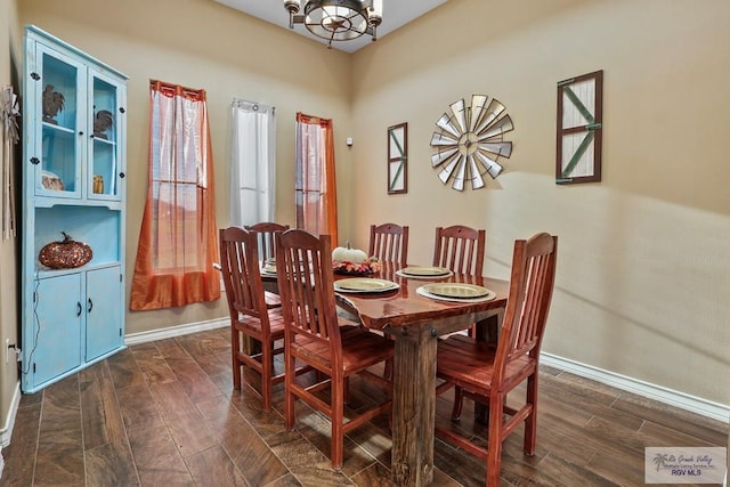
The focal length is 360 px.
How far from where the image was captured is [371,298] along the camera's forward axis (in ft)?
5.37

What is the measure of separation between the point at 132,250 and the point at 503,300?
3058 millimetres

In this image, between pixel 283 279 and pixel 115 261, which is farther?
pixel 115 261

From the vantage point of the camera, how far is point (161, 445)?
1.77 metres

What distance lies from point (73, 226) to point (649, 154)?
13.5ft

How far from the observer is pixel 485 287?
1.88 m

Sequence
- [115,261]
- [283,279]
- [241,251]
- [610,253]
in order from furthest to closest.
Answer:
1. [115,261]
2. [610,253]
3. [241,251]
4. [283,279]

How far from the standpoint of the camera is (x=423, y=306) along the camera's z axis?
148 cm

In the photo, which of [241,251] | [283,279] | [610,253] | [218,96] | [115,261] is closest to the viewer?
[283,279]

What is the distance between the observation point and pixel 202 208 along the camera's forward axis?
11.3 feet

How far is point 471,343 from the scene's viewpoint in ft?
6.07

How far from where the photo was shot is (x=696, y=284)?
213cm

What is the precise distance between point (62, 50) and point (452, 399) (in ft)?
11.2

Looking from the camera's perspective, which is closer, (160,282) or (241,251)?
(241,251)

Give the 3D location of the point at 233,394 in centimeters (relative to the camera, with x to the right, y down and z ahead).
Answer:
(-84, 96, 228)

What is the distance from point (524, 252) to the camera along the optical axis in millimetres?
1283

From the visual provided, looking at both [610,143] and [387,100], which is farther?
[387,100]

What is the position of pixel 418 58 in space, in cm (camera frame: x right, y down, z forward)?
(56, -195, 378)

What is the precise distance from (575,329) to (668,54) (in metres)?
1.88

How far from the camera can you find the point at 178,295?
10.9 ft

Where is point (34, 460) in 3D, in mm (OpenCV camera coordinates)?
(-1511, 992, 1640)

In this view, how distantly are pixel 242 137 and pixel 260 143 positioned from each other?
192mm

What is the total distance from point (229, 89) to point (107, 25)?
3.41 feet
